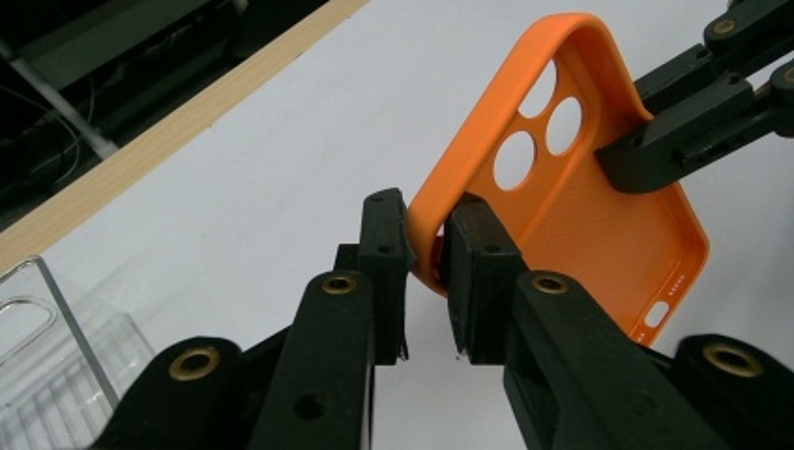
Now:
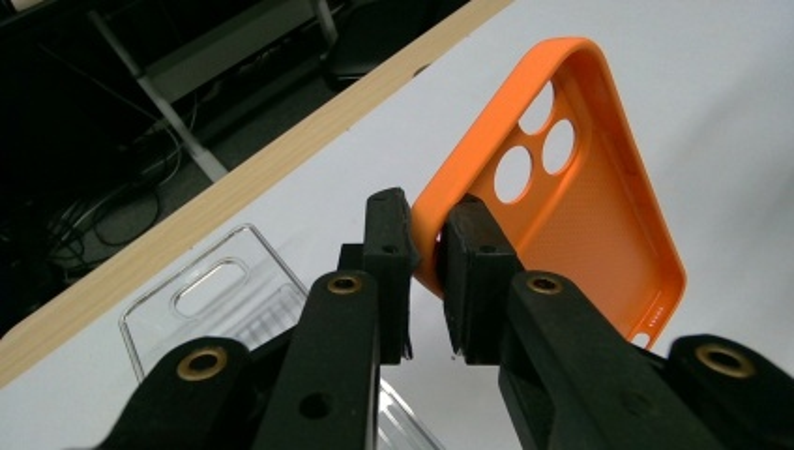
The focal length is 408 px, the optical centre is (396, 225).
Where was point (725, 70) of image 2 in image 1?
hidden
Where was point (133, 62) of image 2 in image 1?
[3, 43]
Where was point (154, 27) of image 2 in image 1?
out of view
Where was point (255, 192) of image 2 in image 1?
[105, 201]
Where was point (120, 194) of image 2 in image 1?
[8, 194]
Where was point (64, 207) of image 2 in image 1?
out of view
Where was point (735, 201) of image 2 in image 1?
hidden
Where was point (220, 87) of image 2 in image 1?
[124, 70]
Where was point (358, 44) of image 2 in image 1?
[262, 23]
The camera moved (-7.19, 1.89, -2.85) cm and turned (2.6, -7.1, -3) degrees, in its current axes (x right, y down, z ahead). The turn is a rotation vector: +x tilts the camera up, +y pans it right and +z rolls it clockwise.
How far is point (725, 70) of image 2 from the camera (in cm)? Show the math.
Same point in image 1: hidden, so can't triangulate
Depth by eye ≈ 36.6 cm
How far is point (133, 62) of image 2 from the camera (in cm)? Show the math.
Same point in image 1: (3, 43)
Lens distortion: small
Without the rotation = (3, 43) rotated by (-2.6, 7.1, 3) degrees = (104, 65)
Shift in x = 104 - 133 = -29 px
Pixels from centre = 104 - 396 = -292 px
Depth = (focal length · move right - pixels from centre · move ahead) / shift = (408 · (-7.19) - (-292) · (-2.85)) / (-29) = (-2933.52 - 832.2) / (-29) = -3765.72 / (-29) = 129.9 cm
